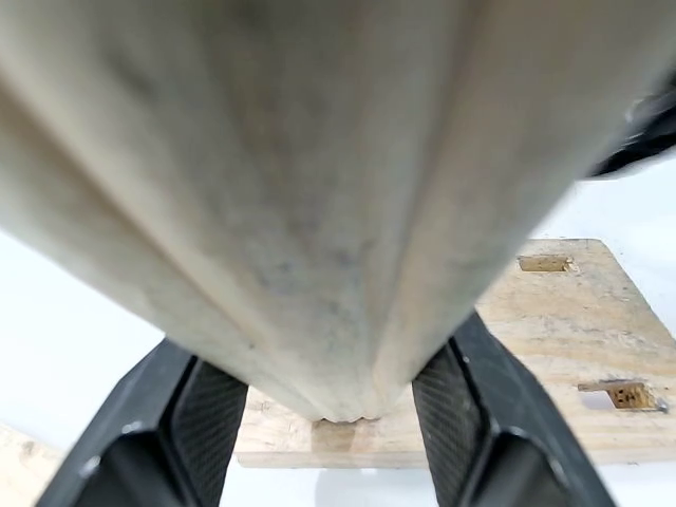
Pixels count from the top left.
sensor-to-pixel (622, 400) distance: 12 centimeters
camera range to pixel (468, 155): 4 centimeters
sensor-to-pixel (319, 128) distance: 3 centimeters
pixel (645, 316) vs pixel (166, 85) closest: Pixel (166, 85)
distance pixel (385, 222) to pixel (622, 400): 14 centimeters
